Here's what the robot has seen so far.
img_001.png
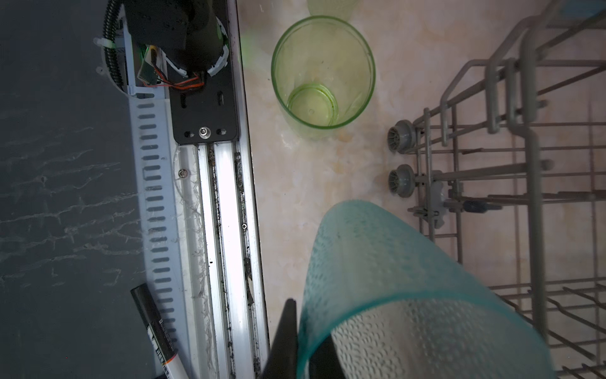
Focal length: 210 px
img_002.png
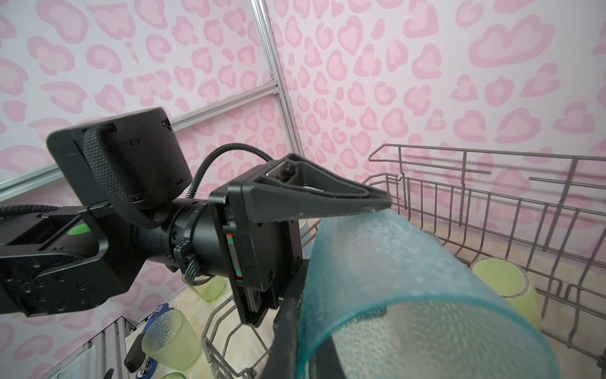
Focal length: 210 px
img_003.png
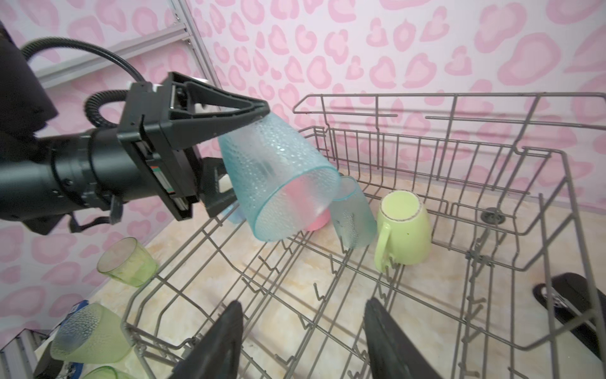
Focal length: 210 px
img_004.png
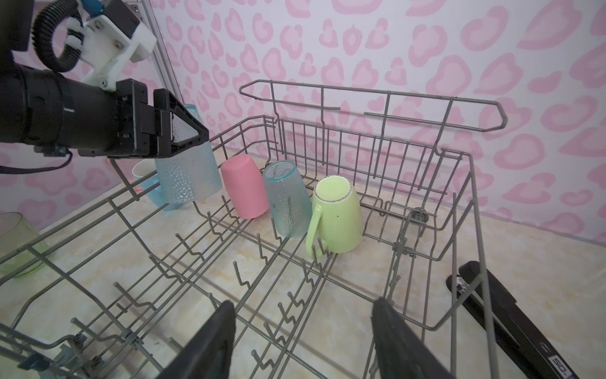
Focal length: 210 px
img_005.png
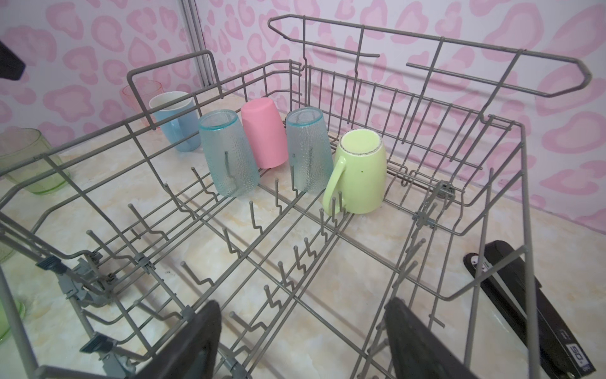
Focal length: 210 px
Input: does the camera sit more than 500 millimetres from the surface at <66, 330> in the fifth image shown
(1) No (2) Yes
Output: 1
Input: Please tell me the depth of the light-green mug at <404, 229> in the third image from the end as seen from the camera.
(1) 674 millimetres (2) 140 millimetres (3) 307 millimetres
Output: 3
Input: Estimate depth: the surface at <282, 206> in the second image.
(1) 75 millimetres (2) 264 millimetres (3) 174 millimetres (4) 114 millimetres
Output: 4
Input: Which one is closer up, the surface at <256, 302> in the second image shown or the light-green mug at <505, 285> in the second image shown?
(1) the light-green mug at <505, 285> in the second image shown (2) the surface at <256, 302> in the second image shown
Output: 2
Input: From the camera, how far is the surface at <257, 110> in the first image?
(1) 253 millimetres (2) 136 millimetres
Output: 1
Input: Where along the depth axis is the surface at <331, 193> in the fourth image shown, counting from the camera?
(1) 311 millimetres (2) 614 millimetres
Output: 1
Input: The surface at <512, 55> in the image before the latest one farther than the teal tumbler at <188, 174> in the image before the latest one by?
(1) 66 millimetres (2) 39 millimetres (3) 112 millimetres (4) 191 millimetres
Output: 1
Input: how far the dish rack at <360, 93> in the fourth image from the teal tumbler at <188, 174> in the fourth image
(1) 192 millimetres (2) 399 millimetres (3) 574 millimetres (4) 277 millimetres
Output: 2
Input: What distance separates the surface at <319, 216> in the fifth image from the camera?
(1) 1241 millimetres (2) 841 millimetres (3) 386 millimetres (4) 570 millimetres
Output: 3
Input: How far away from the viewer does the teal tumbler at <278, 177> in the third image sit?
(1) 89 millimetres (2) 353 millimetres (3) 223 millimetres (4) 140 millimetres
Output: 4
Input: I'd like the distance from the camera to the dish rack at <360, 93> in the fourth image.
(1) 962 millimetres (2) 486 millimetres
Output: 2
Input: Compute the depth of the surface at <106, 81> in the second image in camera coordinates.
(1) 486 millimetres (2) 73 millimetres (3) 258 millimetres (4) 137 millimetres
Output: 1
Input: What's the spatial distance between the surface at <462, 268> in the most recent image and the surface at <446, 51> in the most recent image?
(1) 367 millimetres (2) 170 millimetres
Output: 1
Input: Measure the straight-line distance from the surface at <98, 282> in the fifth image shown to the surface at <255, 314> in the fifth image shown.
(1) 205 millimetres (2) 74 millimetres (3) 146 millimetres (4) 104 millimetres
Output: 1
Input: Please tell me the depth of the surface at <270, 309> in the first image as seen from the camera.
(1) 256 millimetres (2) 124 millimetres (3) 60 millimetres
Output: 1
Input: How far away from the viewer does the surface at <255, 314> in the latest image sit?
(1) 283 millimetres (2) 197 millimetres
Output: 1
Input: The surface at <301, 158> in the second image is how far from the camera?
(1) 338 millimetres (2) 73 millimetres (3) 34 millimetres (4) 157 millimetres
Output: 4
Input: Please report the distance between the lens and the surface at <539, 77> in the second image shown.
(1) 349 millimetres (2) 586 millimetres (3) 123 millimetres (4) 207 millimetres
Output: 1
